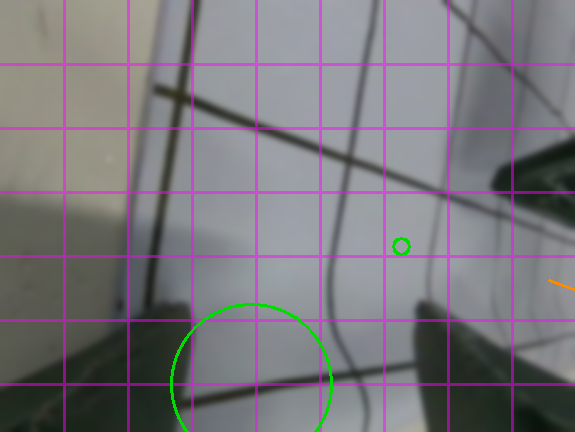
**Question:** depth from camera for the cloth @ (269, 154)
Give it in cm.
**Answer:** Roughly 18 centimeters

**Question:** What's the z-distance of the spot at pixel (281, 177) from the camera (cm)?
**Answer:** Roughly 19 centimeters

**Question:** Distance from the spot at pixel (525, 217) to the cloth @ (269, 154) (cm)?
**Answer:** Roughly 26 centimeters

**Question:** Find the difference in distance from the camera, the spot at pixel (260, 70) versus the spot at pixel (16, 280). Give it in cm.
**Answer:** Roughly 5 centimeters

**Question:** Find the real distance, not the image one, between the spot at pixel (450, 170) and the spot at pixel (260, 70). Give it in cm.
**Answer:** Roughly 14 centimeters

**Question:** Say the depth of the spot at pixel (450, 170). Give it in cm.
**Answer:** Roughly 28 centimeters

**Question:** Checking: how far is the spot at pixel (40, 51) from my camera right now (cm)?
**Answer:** Roughly 12 centimeters

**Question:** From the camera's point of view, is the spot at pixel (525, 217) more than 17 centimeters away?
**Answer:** Yep

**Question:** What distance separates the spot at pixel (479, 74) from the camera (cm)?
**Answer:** Roughly 29 centimeters

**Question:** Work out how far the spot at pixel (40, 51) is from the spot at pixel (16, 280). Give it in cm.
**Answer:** Roughly 5 centimeters

